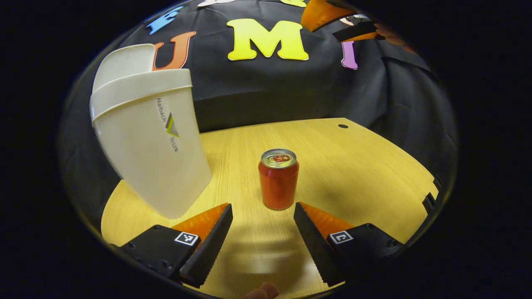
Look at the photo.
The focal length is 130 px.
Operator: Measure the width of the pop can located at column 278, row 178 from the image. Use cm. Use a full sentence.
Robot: The estimated width of the pop can located at column 278, row 178 is 5.4 centimetres.
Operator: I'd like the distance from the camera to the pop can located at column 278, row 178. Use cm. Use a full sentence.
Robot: The pop can located at column 278, row 178 lies at roughly 17.6 centimetres from the camera.
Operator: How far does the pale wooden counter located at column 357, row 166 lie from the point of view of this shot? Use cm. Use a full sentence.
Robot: The camera is separated from the pale wooden counter located at column 357, row 166 by 32.1 centimetres.
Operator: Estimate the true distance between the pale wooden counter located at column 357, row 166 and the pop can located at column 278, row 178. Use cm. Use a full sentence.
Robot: The pale wooden counter located at column 357, row 166 and the pop can located at column 278, row 178 sit about 29.2 centimetres from each other.
